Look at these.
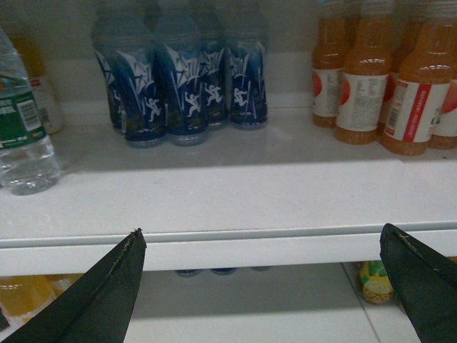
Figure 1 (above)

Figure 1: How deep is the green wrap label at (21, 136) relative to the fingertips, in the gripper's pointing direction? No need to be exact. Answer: about 22 cm
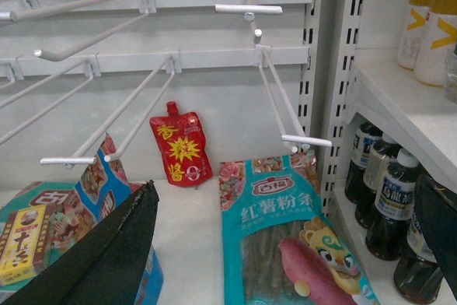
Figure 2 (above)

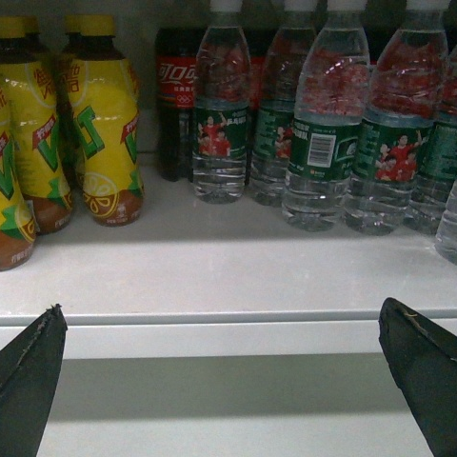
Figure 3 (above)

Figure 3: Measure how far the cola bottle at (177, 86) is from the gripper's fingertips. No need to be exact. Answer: about 41 cm
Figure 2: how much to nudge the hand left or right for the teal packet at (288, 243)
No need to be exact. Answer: right: 4 cm
